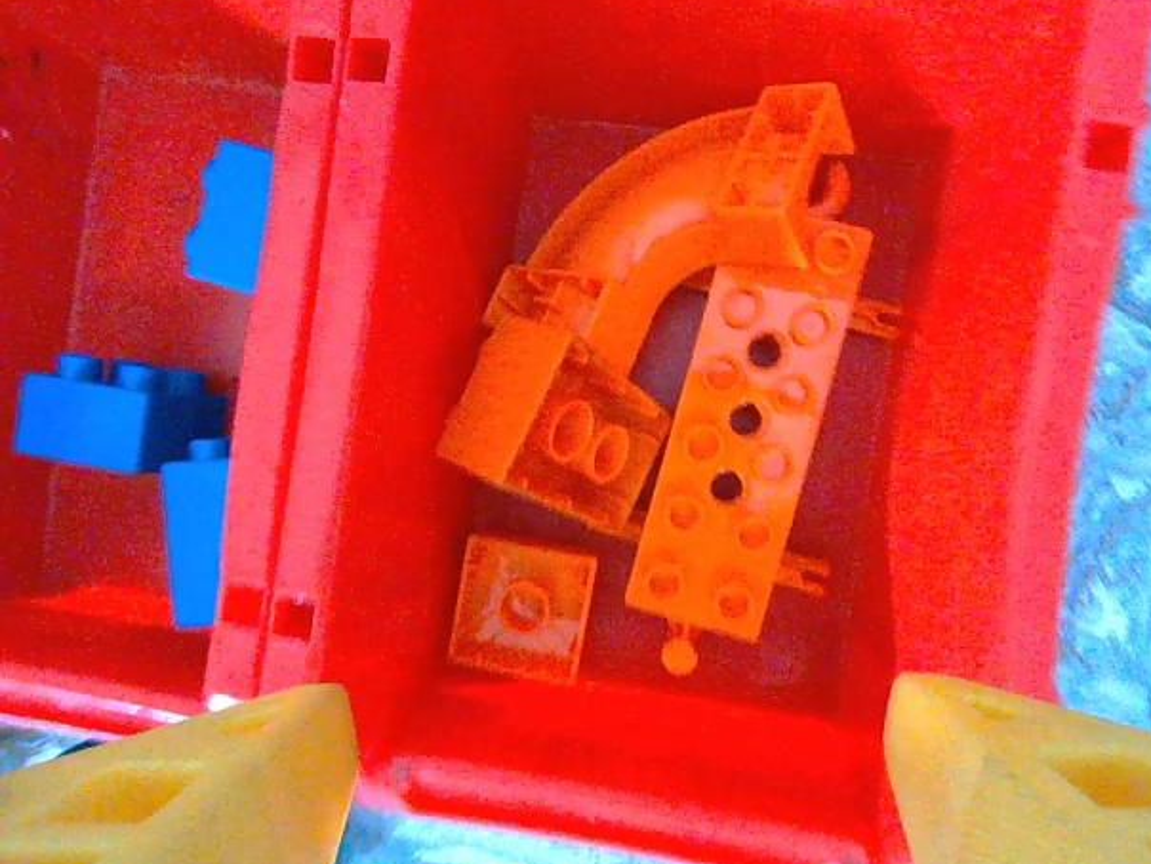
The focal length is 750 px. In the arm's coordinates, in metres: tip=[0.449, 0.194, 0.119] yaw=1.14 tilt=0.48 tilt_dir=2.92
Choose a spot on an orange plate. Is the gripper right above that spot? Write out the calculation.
Orange plate: at (749, 454)
Going straight down, the gripper lands at: (655, 602)
Error right in the picture ≈ 0.022 m
Error up in the picture ≈ 0.033 m
Picture right, in the arm's axes = (cos(yaw), sin(yaw)) = (cos(1.14), sin(1.14)) = (0.418, 0.909)
Picture up, in the arm's axes = (-sin(yaw), cos(yaw)) = (-0.909, 0.418)
Move = error right · picture right + error up · picture up = 0.022 · (0.418, 0.909) + 0.033 · (-0.909, 0.418) = (-0.021, 0.034) m
New position = tip + move = (0.449, 0.194) + (-0.021, 0.034) = (0.428, 0.228) m
Distance to move = √((-0.021)² + 0.034²) = 0.040 m
Lined up (within 0.02 m)? 0.040 ≥ 0.02, so no
